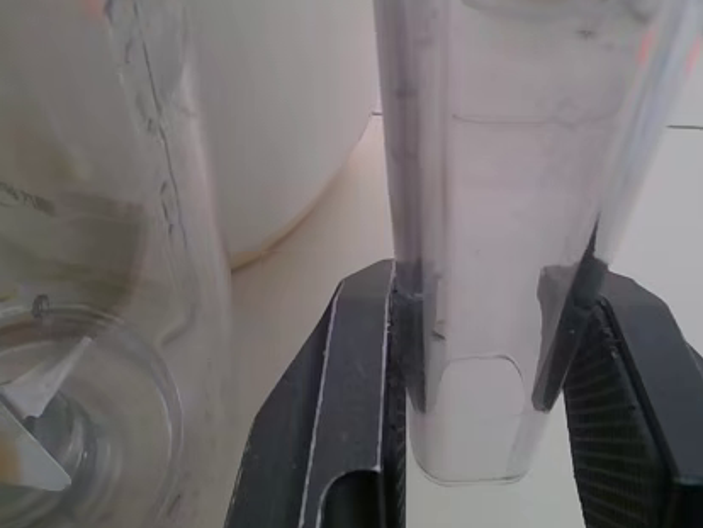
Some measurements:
Operator: Range to point (267,426)? Measure in centimetres. Leave out the unit.
Robot: 6.5
Operator: What's the length of the vector from point (605,365) to point (573,432)? Measure in centimetres. Leave out the unit.
Robot: 1.4
Operator: Tell me how far into the scene point (600,286) sits, measured from the camera. Measure in centimetres. Leave out the unit.
Robot: 7.6
Operator: Guess how far point (605,365) is from the lens. Measure in centimetres. Leave out the unit.
Robot: 7.0
Operator: How far apart are point (600,286) and point (438,287) in real space, point to point? Measure in centimetres. Leave out the unit.
Robot: 1.9
